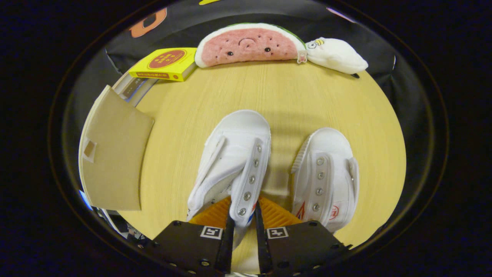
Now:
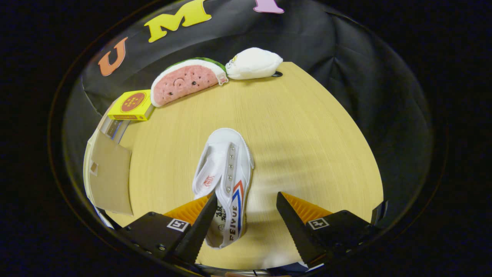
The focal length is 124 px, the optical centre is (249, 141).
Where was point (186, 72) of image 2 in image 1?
[260, 34]
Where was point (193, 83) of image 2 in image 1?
[267, 49]
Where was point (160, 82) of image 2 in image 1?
[219, 37]
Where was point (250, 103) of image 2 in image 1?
[338, 99]
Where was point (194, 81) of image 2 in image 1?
[269, 47]
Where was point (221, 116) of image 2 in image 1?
[308, 105]
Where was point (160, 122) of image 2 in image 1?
[206, 87]
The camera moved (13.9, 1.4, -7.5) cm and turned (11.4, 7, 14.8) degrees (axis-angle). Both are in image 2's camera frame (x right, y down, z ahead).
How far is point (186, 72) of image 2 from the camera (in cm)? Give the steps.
Same point in image 1: (260, 34)
Lens distortion: too large to triangulate
Estimated depth ≈ 30.2 cm
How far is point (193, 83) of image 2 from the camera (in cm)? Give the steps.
Same point in image 1: (267, 49)
Lens distortion: too large to triangulate
Estimated depth ≈ 33.8 cm
